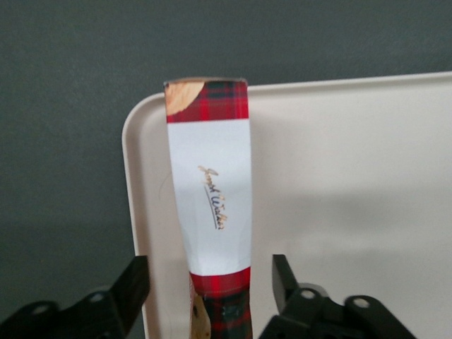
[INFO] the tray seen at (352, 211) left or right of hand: right
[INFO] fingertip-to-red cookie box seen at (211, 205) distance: 5.6cm
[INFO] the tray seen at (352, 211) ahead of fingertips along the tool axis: 5.6cm
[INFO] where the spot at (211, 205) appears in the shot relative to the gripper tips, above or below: above
